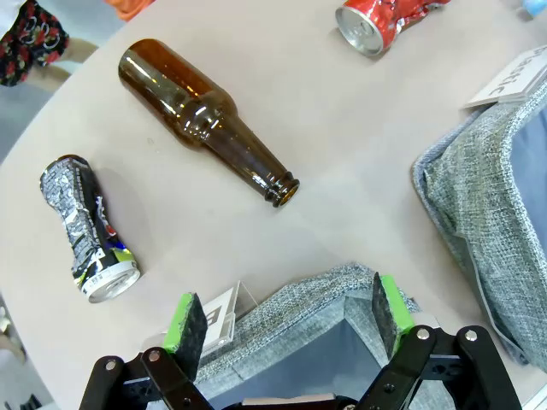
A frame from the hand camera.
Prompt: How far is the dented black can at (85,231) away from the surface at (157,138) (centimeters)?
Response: 10.7

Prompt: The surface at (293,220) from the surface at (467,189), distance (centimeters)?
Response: 13.4

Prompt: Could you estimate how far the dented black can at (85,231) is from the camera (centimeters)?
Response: 22.7

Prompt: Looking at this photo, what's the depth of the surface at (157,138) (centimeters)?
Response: 27.1

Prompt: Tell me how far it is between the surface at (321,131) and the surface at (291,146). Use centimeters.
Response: 2.9

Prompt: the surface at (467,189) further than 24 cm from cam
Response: No

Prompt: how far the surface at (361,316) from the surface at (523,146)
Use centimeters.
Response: 21.2

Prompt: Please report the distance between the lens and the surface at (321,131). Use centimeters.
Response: 24.9

